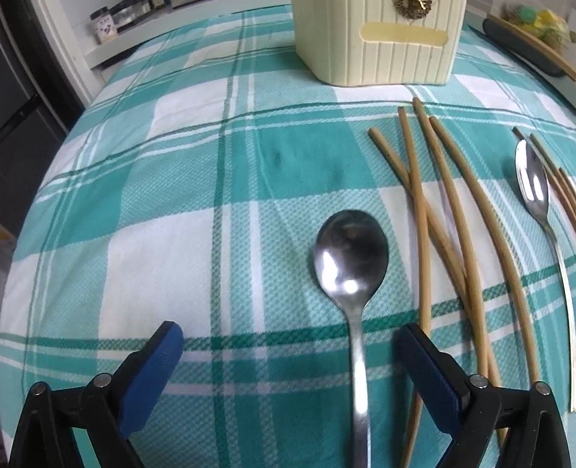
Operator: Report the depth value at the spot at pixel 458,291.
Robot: Around 111 mm.
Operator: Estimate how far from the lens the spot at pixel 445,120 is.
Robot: Around 182 mm.
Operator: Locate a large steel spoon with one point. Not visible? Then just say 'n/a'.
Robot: 351,258
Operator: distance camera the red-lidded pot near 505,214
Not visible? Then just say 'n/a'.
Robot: n/a
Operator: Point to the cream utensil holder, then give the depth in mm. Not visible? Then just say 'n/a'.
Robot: 380,31, 164 mm
